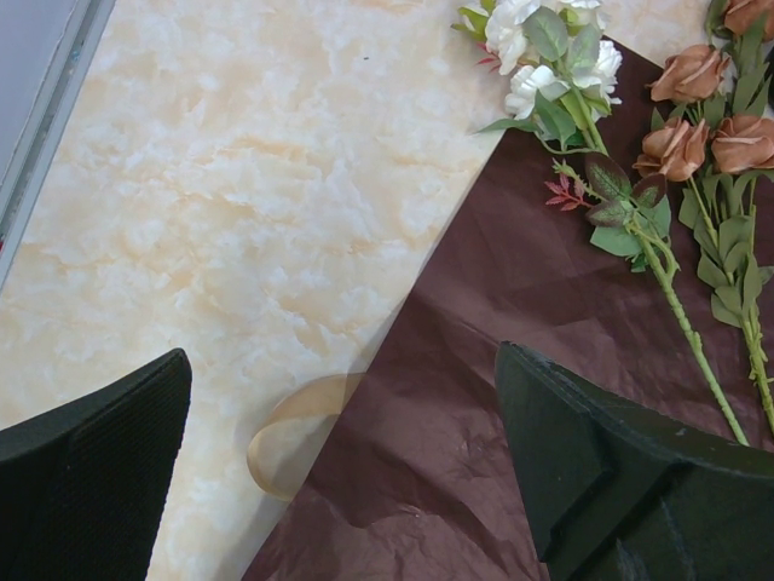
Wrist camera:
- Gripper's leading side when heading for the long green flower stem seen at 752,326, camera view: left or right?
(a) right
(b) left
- a
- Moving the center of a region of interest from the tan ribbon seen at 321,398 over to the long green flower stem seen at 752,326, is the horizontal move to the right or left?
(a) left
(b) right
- b
